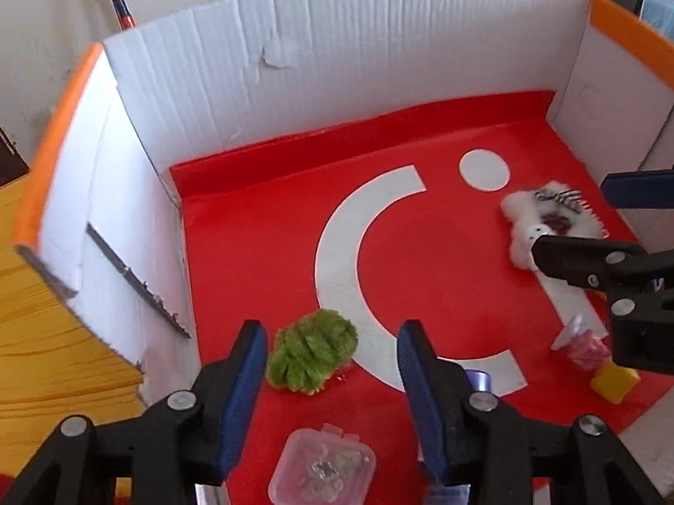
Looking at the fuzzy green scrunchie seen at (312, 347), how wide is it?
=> 0.026 meters
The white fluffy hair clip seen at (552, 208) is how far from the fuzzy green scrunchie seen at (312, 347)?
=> 0.144 meters
